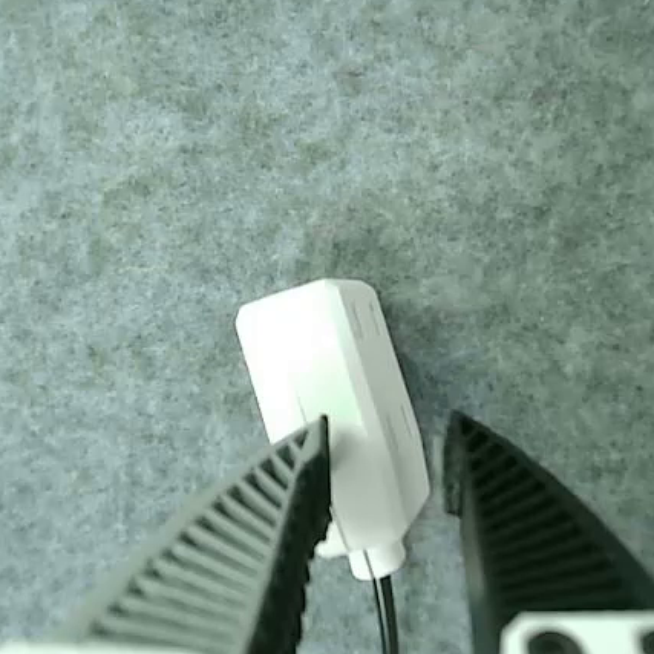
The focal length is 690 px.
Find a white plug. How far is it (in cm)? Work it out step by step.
Pixel: (320, 357)
Opposite edges: (298, 286), (387, 575)
Size in the image = sqrt((387 - 298)^2 + (575 - 286)^2) = 302 px
Real size: about 5.9 cm
Depth = focal length * real size / size in the image = 690 * 5.9 / 302 = 13.5 cm
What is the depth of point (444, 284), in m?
0.151
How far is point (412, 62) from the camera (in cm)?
15.3
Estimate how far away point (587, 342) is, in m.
0.149
